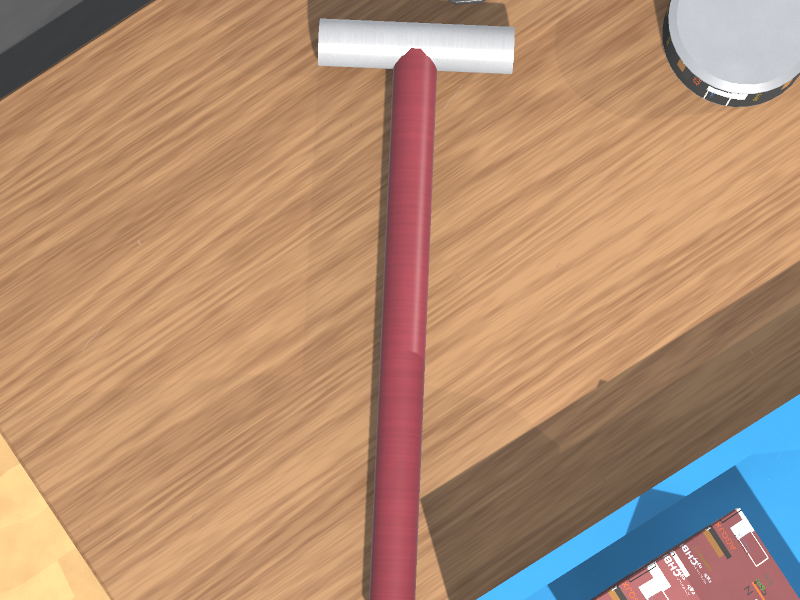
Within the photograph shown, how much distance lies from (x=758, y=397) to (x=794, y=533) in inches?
3.05

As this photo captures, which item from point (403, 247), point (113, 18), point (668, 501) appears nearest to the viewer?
point (668, 501)

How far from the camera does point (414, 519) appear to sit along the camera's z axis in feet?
3.625

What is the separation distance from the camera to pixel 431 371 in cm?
114.0

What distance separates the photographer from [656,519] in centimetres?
112.3

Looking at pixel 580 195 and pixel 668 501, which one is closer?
pixel 668 501

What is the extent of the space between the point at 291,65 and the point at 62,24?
0.507 feet

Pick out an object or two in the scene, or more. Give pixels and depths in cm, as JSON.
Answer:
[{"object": "hammer", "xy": [407, 256], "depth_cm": 112.7}]

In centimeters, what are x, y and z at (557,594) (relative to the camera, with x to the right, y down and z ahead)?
(8.6, 16.0, 111.5)

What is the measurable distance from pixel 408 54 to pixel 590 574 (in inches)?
12.05

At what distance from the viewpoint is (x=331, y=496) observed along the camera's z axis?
112.7cm

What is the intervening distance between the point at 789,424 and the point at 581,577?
14.6 cm

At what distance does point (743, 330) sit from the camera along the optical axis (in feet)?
3.760

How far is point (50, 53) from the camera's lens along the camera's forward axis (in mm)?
1258

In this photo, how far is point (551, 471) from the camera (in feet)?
3.709

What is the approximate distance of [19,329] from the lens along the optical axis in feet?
3.751

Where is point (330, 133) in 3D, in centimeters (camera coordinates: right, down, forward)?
(-4.0, -9.5, 116.6)
